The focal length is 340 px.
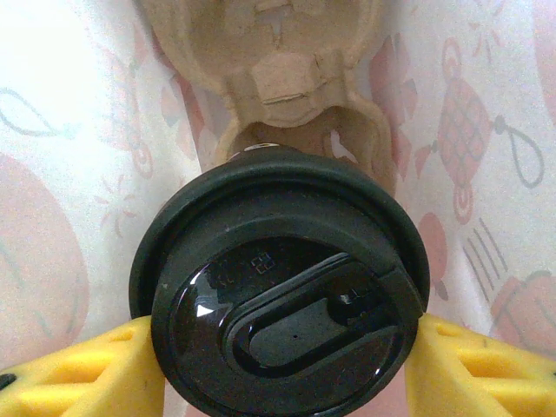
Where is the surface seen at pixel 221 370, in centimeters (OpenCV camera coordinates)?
(-1.4, 4.0, 8.3)

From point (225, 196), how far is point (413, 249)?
2.07 inches

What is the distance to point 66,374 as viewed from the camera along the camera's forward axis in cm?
6.8

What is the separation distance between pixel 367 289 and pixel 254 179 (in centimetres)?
3.7

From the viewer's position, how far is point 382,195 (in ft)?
0.281

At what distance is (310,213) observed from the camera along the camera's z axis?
7.6 centimetres

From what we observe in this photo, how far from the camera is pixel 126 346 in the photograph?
0.246ft

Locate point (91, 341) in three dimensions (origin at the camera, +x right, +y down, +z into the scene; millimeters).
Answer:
(-43, 31, 78)

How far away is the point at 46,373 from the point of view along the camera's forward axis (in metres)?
0.065

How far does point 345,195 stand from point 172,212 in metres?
0.043

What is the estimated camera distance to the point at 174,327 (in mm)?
79

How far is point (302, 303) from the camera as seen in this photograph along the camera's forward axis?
3.10 inches

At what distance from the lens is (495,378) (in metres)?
0.062

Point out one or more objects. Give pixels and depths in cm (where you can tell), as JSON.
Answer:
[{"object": "coffee cup", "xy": [282, 304], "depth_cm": 7.8}, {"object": "cardboard tray", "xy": [287, 78]}]

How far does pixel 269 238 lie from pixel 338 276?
1.8cm
